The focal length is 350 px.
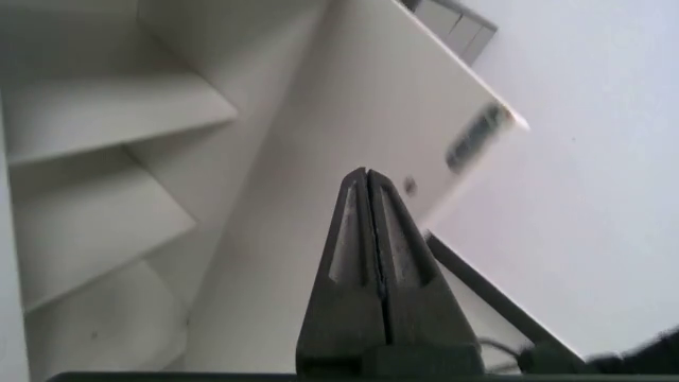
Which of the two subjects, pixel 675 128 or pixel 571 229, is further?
pixel 571 229

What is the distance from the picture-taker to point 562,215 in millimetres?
871

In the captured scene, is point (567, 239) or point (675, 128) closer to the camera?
point (675, 128)

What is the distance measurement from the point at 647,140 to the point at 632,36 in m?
0.22

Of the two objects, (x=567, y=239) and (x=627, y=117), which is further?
(x=567, y=239)

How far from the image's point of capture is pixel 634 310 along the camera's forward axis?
2.922 feet

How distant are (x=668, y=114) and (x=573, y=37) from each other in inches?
9.78

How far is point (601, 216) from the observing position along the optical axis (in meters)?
0.83

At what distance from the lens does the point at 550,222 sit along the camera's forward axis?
0.89m

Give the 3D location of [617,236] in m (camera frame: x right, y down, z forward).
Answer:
(0.687, 0.097, 0.838)

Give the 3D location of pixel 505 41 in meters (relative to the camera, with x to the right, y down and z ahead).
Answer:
(0.384, -0.352, 0.784)

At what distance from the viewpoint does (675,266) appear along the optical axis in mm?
807

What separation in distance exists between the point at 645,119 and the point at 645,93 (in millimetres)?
54

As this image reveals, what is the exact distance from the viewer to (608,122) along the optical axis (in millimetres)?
759

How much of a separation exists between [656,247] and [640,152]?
0.24 m

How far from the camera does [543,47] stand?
755 mm

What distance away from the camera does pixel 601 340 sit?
0.96 meters

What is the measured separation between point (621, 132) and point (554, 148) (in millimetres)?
129

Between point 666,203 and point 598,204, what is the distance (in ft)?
0.41

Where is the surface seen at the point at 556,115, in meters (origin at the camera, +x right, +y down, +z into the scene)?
(0.504, -0.186, 0.789)

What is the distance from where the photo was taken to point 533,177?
868 millimetres
